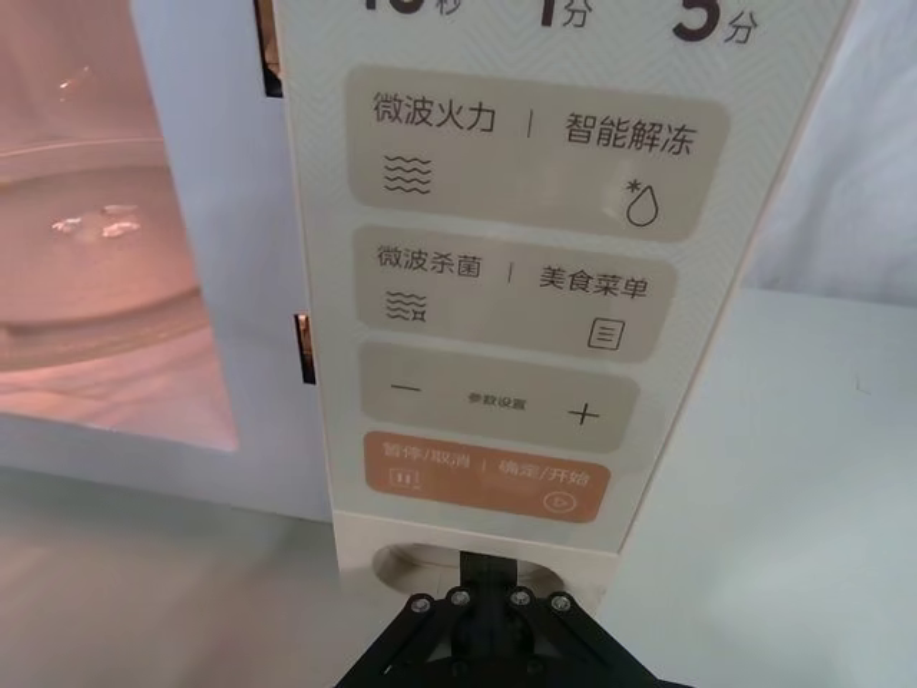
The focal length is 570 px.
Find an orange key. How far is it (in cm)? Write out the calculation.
Position in the image: (485, 479)
Endpoints: (363, 459), (603, 496)
Size in the image = √((603 - 363)² + (496 - 459)²) = 243 px
Real size ≈ 5.9 cm
Depth = focal length × real size / size in the image = 570 × 5.9 / 243 = 13.8 cm
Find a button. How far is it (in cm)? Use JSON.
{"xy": [430, 569], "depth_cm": 17.4}
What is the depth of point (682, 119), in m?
0.08
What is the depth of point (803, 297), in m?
0.39
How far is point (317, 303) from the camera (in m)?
0.11
